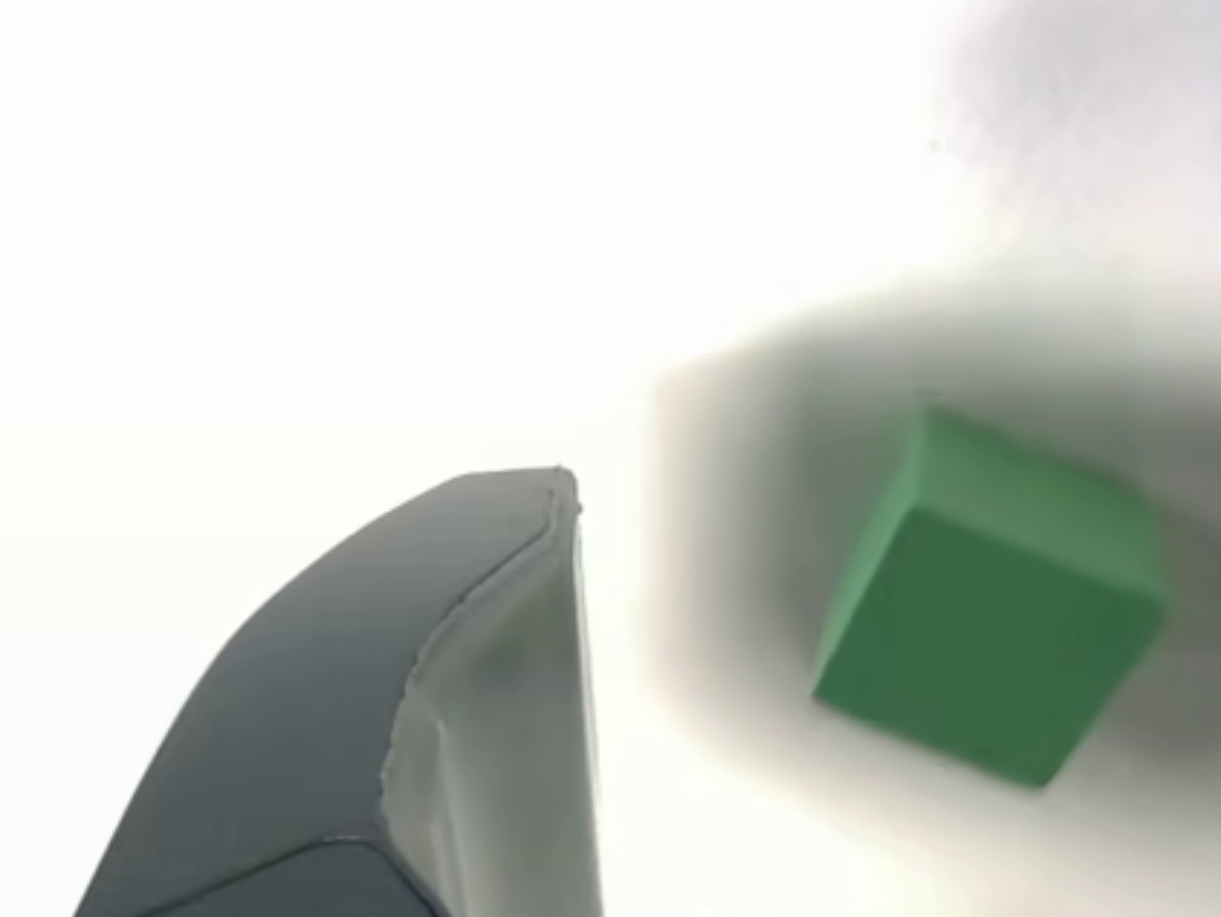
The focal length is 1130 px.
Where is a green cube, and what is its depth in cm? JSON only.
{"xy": [999, 594], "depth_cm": 16.5}
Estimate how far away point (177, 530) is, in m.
0.262
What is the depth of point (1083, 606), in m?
0.162
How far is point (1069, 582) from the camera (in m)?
0.161
